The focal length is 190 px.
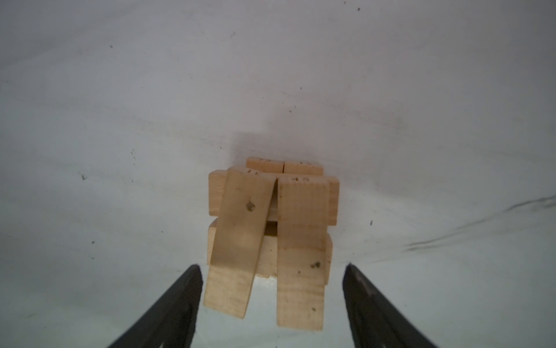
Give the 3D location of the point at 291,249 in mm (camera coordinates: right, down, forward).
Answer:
(10, 39, 97)

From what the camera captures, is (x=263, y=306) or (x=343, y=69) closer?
(x=343, y=69)

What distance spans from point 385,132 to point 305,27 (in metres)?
0.082

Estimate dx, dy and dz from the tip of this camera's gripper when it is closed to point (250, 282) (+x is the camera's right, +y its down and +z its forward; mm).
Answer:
(-10, 7, 8)

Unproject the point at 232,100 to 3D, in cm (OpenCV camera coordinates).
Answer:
(-2.7, -4.1, 13.5)

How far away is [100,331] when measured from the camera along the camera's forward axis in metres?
0.177

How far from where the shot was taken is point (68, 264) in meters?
0.170

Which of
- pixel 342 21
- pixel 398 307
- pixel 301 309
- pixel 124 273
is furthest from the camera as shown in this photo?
pixel 124 273

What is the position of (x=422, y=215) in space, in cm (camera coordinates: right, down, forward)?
(10.2, 3.2, 13.1)

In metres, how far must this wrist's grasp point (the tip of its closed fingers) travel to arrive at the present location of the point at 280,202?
0.033

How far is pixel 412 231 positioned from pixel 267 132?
11.8 centimetres

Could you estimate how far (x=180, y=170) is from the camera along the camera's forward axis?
14.6 centimetres

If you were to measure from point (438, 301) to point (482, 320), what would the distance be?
0.031 meters

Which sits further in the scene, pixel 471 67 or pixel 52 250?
pixel 52 250

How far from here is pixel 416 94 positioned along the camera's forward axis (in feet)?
0.399

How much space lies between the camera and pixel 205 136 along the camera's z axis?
140 millimetres

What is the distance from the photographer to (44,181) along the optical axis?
16.1 cm

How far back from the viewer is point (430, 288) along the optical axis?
0.137m

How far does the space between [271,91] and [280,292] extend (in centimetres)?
11.1

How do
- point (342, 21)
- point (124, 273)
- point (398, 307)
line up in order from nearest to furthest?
point (342, 21) < point (398, 307) < point (124, 273)

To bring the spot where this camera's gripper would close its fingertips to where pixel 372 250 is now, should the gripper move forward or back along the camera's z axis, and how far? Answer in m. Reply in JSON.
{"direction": "forward", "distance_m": 0.044}

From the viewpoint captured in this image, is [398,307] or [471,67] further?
[398,307]

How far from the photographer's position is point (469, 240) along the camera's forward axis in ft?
0.426

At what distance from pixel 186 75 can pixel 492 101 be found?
0.640ft

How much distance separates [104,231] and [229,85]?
0.501ft

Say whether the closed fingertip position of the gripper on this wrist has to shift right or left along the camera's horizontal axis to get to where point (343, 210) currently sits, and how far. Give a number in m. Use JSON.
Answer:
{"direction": "right", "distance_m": 0.052}

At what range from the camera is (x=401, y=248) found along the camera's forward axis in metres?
0.136
